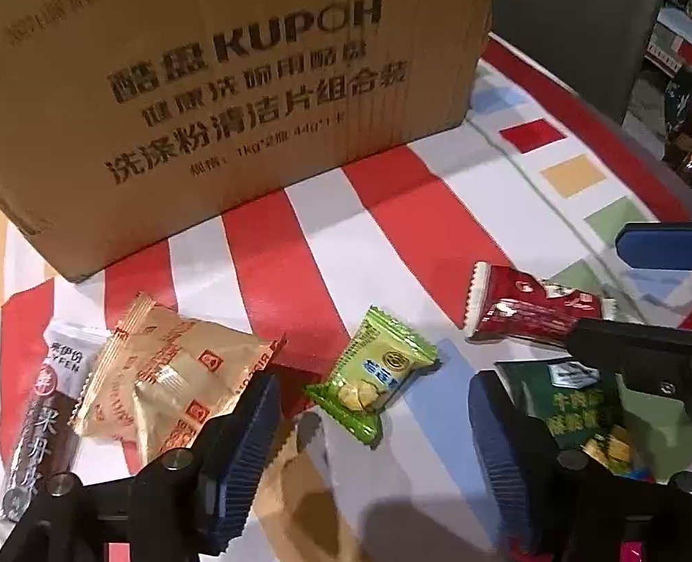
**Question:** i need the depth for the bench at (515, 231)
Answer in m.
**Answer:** Roughly 0.185 metres

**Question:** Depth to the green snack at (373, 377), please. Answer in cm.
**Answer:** Roughly 13.9 centimetres

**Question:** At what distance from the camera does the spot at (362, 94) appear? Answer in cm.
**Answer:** Roughly 17.1 centimetres

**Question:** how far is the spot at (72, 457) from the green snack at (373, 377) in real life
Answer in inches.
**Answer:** Roughly 5.2 inches

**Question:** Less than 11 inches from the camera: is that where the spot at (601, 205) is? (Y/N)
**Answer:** Y

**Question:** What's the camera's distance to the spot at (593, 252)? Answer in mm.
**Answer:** Roughly 178 millimetres

